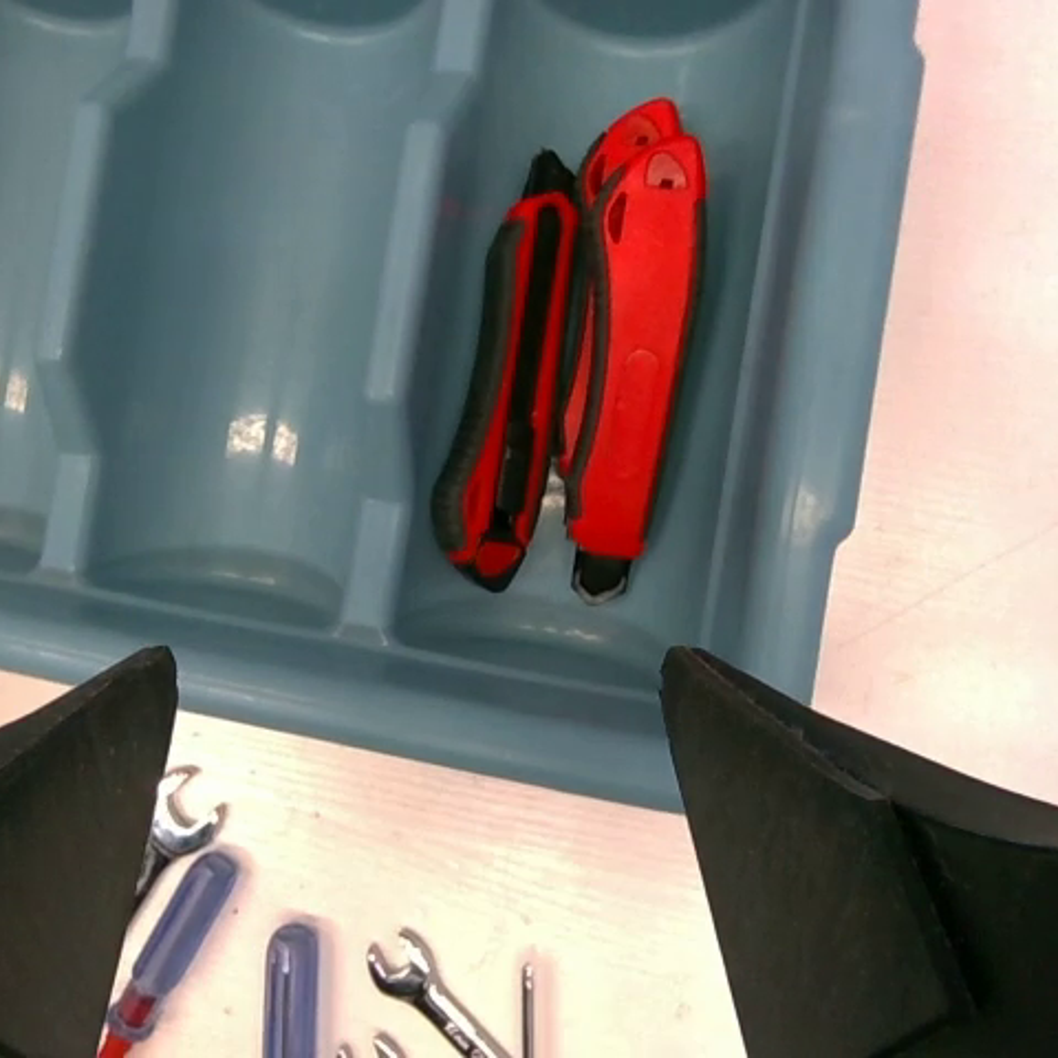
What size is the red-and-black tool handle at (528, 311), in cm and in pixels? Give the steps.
Physical size ≈ 15.3 cm
Edge pixels: (469, 576), (562, 165)
Apparent size = √((562 − 469)² + (576 − 165)²) = 421 px
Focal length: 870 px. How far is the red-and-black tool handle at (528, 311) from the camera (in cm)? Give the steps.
Distance = focal length × physical size ÷ apparent size = 870 × 15.3 ÷ 421 = 31.6 cm
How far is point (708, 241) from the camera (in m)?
0.30
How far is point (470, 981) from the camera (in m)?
0.34
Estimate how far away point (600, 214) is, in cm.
29.0
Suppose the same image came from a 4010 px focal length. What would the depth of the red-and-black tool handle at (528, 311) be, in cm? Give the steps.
Distance = focal length × physical size ÷ apparent size = 4010 × 15.3 ÷ 421 = 145.7 cm
